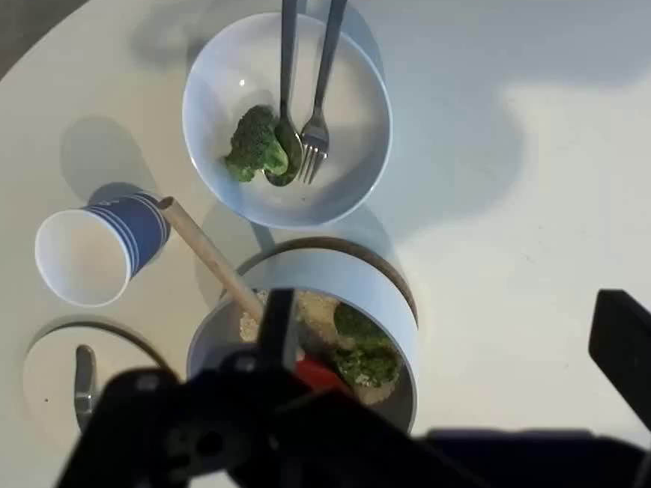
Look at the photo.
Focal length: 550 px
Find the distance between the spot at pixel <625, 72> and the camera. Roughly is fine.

0.44 meters

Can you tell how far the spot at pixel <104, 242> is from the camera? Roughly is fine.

0.47 meters

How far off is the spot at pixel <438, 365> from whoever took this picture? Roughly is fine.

0.56 meters

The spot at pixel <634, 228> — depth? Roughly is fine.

0.48 meters

